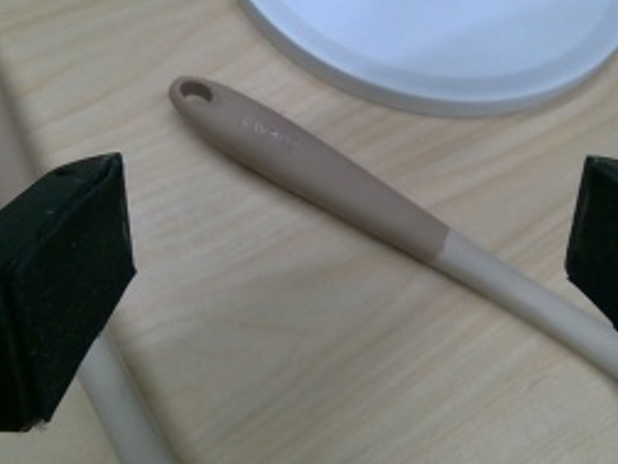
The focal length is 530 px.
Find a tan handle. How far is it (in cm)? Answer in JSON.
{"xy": [239, 126], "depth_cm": 19.9}
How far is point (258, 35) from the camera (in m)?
0.23
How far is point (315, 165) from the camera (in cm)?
19.7
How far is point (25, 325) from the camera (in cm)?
6.8
